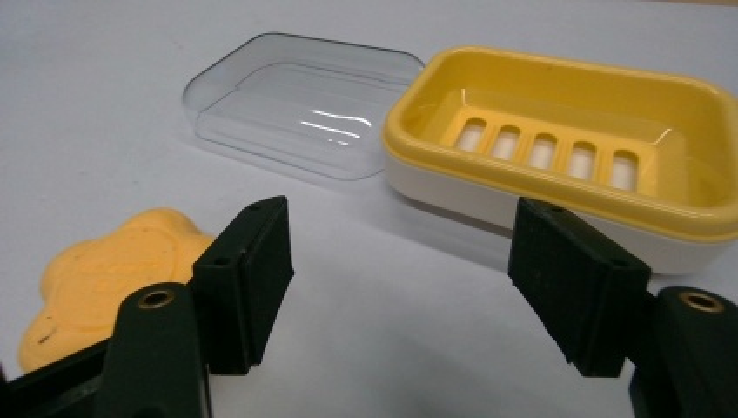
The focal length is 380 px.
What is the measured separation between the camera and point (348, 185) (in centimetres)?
18.6

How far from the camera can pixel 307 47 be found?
0.951 feet

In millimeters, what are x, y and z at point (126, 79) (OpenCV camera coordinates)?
(-180, -96, 279)

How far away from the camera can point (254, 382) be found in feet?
0.41

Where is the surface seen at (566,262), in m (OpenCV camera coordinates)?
(0.040, 0.011, 0.077)

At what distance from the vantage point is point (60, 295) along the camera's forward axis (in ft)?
0.37

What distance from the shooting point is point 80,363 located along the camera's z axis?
62 mm

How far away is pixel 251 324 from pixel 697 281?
0.524 feet

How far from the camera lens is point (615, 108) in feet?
0.59

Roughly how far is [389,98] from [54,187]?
7.58 inches

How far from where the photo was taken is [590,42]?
26.7 centimetres

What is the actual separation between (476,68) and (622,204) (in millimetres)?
108

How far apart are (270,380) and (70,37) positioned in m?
0.39

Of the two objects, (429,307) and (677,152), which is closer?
(429,307)

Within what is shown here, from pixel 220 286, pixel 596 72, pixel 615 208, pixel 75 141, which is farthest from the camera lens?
pixel 75 141

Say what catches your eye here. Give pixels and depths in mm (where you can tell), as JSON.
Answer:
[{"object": "clear lid", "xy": [298, 105]}, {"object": "yellow soap dish", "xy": [564, 141], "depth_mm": 182}]

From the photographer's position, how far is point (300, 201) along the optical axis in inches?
7.12

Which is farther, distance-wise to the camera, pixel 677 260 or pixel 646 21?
pixel 646 21
